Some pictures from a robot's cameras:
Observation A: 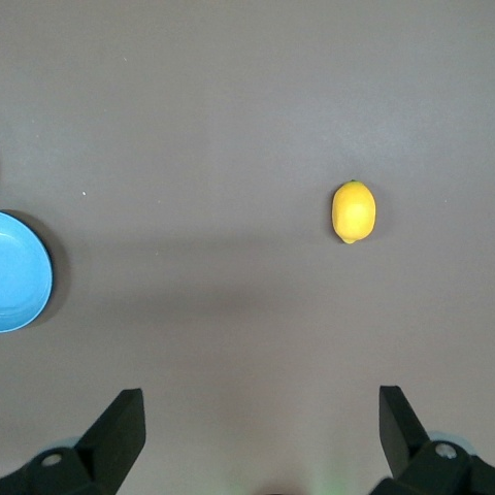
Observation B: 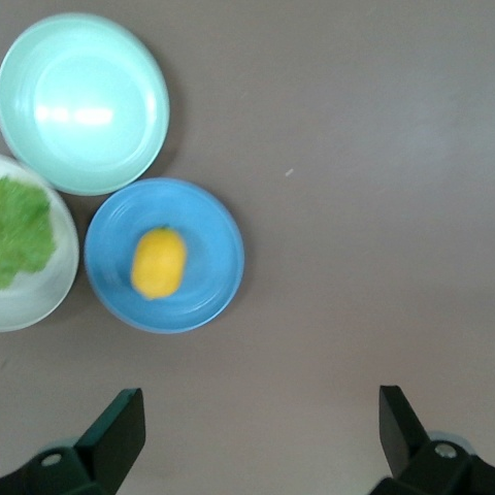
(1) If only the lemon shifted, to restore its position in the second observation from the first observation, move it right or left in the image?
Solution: left
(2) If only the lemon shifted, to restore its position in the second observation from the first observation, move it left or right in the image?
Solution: left
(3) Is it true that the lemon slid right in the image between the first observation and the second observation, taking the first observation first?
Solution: no
